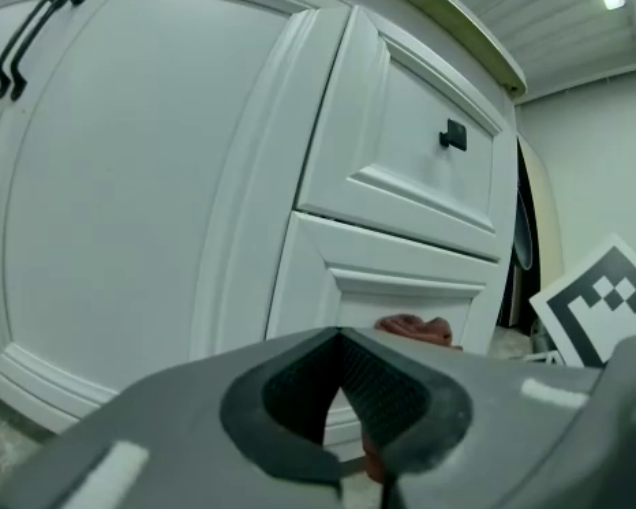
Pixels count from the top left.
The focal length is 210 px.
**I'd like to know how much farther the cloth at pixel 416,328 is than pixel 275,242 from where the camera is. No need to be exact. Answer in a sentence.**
Depth-wise, the cloth at pixel 416,328 exceeds pixel 275,242 by 2 centimeters.

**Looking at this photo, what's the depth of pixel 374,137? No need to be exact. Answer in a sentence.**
The scene depth at pixel 374,137 is 15 centimeters.

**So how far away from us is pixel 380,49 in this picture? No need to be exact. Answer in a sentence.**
The depth of pixel 380,49 is 13 centimeters.

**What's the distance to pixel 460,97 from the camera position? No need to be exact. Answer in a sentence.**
In camera coordinates, pixel 460,97 has a depth of 17 centimeters.

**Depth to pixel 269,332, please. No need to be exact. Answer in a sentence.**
From the lens, pixel 269,332 is about 15 centimeters away.

